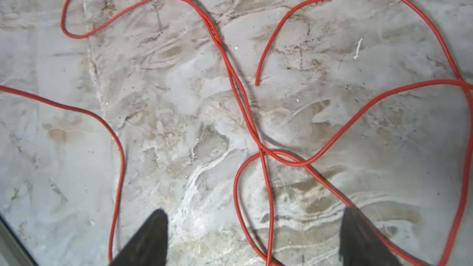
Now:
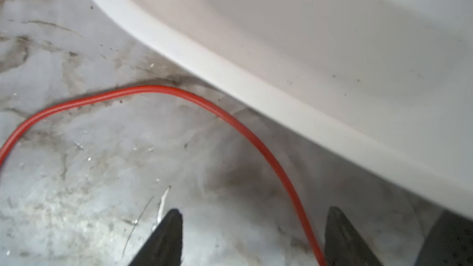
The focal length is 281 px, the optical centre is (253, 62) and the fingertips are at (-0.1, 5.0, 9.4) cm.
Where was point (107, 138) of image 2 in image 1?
[330, 16]
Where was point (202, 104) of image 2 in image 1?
out of view
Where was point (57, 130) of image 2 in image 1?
[305, 13]
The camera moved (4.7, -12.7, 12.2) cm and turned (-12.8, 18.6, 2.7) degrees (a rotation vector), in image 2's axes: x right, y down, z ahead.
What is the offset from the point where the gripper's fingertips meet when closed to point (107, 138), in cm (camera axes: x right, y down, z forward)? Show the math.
In image 1: (330, 16)
Lens distortion: small
Corrected for the turn = (330, 16) rotated by (12.8, -18.6, -2.7) degrees = (235, -51)
Shift in y = -51 − 138 = -189 px
Pixels from centre = -51 − 62 = -113 px
Depth = (focal length × move down − pixels from centre × move ahead) / shift = (281 × (-12.7) − (-113) × 12.2) / (-189) = (-3568.7 − (-1378.6)) / (-189) = -2190.1 / (-189) = 11.6 cm
Right of the camera ≈ -6.0 cm
Down from the camera ≈ 2.9 cm
From the fingertips = (right, down, depth) − fingertips = (-6.0, 2.9, 11.6) − (-0.1, 5.0, 9.4) = (-5.9, -2.1, 2.2) cm
Between the fingers? no
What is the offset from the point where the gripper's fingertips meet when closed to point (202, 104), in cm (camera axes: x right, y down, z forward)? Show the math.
In image 1: out of view, so can't triangulate
Depth ≈ 11.3 cm
Right of the camera = (x − centre x) × depth / focal length = (202 − 253) × 11.3 / 281 = -2.1 cm
Down from the camera = (y − centre y) × depth / focal length = (104 − 62) × 11.3 / 281 = 1.7 cm
From the fingertips = (right, down, depth) − fingertips = (-2.1, 1.7, 11.3) − (-0.1, 5.0, 9.4) = (-2.0, -3.3, 1.9) cm
Between the fingers? no
